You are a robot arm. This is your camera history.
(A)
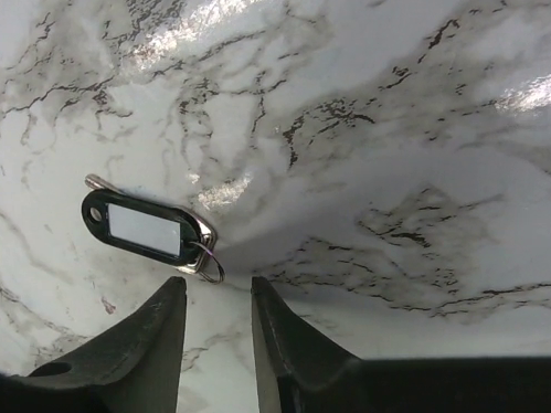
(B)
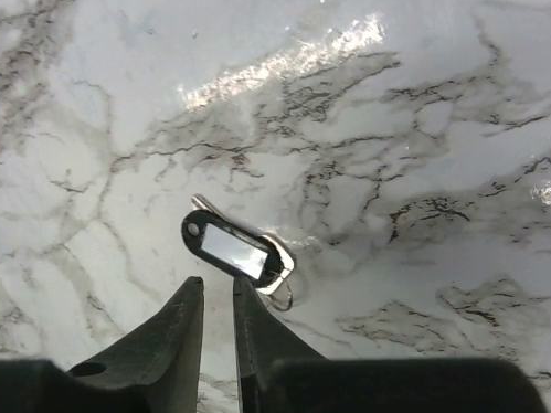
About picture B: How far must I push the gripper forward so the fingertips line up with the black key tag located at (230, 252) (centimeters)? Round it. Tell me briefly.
Around 3 centimetres forward.
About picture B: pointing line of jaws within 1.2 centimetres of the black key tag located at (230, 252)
No
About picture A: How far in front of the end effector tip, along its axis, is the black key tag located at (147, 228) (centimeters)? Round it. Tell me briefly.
2 centimetres from the fingertips.
